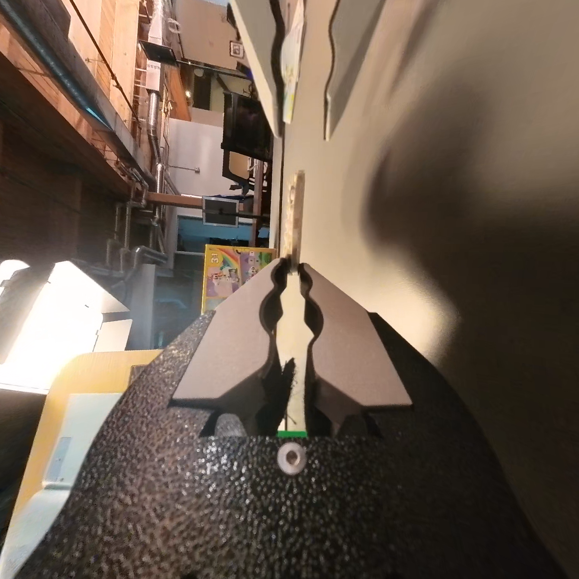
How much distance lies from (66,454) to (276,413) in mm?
376

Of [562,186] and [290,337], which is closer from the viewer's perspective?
[562,186]

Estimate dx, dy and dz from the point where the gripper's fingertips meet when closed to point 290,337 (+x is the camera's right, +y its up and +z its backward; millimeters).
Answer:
(1, -84, -196)

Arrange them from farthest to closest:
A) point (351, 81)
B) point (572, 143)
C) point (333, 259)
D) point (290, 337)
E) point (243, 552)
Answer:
1. point (290, 337)
2. point (333, 259)
3. point (351, 81)
4. point (572, 143)
5. point (243, 552)

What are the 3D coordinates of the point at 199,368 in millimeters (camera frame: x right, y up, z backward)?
(-27, -24, -72)

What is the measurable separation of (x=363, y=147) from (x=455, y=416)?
164 mm

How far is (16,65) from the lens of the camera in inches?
95.04

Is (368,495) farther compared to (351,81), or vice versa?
(351,81)

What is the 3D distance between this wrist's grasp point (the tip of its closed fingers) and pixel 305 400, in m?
0.163

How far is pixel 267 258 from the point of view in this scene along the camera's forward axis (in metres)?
0.512

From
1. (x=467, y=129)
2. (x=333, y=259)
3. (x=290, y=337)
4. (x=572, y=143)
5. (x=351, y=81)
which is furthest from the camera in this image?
(x=290, y=337)

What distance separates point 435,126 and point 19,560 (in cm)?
62.2

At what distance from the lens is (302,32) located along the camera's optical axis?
14.02 inches

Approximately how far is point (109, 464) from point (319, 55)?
37.9 centimetres

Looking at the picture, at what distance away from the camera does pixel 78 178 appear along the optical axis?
3.547 m

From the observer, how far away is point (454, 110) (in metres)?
0.094

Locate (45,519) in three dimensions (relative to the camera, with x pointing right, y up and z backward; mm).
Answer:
(-330, -311, -329)

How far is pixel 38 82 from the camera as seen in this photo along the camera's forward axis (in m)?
2.736

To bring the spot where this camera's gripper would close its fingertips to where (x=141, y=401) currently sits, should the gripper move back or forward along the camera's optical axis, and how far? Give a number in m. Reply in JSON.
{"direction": "back", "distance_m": 0.088}

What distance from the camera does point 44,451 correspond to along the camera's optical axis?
1.215ft

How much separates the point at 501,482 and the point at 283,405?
0.224 meters

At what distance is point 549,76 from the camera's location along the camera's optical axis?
6.5cm

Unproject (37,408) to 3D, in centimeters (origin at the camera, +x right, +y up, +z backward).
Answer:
(-304.1, -143.2, -293.2)

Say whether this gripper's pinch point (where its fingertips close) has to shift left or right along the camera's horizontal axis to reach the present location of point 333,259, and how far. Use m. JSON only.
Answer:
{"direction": "right", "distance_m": 0.037}

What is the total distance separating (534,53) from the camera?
68mm

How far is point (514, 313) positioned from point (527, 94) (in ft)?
0.206

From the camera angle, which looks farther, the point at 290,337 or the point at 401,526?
the point at 290,337
